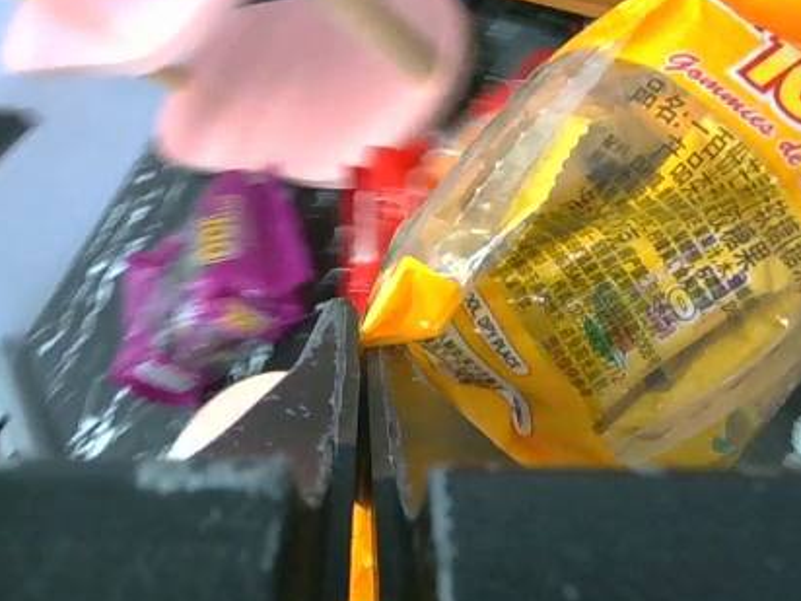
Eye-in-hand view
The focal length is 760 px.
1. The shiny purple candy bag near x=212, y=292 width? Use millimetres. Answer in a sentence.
From the image, the width of the shiny purple candy bag near x=212, y=292 is estimated at 181 mm.
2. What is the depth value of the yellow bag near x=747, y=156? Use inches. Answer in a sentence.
In camera coordinates, the yellow bag near x=747, y=156 has a depth of 5.7 in.
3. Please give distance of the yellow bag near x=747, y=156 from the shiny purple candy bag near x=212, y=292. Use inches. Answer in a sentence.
The direct distance between the yellow bag near x=747, y=156 and the shiny purple candy bag near x=212, y=292 works out to 16.6 in.
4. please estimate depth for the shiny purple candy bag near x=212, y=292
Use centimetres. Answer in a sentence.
The estimated depth of the shiny purple candy bag near x=212, y=292 from the camera is 52.2 cm.
